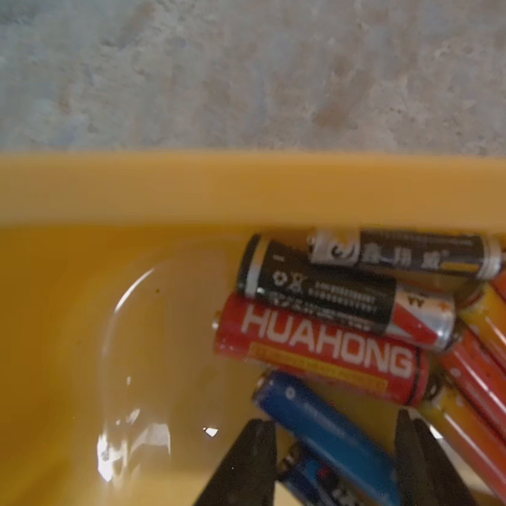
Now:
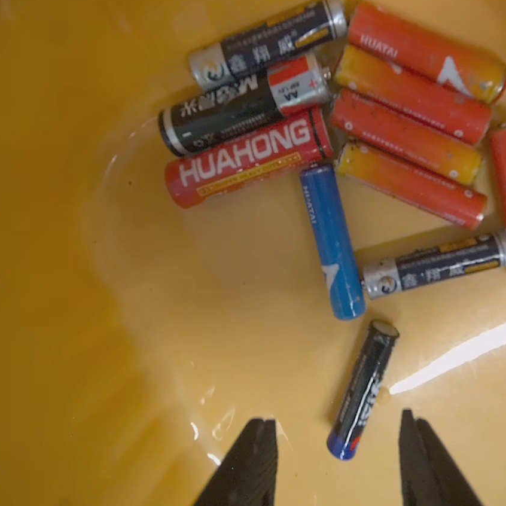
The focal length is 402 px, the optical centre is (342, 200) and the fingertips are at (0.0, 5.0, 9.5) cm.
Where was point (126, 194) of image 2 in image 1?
[146, 301]
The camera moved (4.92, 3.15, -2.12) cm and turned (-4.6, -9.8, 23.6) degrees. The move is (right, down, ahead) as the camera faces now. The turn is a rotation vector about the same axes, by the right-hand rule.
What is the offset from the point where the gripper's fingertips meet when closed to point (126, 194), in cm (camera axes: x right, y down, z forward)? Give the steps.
Match in image 1: (146, 301)
Lens distortion: small
Corrected for the turn = (146, 301) rotated by (4.6, 9.8, -23.6) degrees = (272, 314)
Disparity in x = 272 - 126 = 146 px
Pixels from centre = 272 - 342 = -70 px
Depth = (focal length × move right - pixels from centre × move ahead) / disparity = (402 × 4.92 - (-70) × (-2.12)) / 146 = (1977.84 - 148.4) / 146 = 1829.44 / 146 = 12.5 cm
Right of the camera = (x - centre x) × depth / focal length = (126 - 342) × 12.5 / 402 = -6.7 cm
Down from the camera = (y - centre y) × depth / focal length = (194 - 200) × 12.5 / 402 = -0.2 cm
Offset = (right, down, depth) - fingertips = (-6.7, -0.2, 12.5) - (0.0, 5.0, 9.5) = (-6.7, -5.2, 3.0) cm
Is that point where the fingertips would close? no
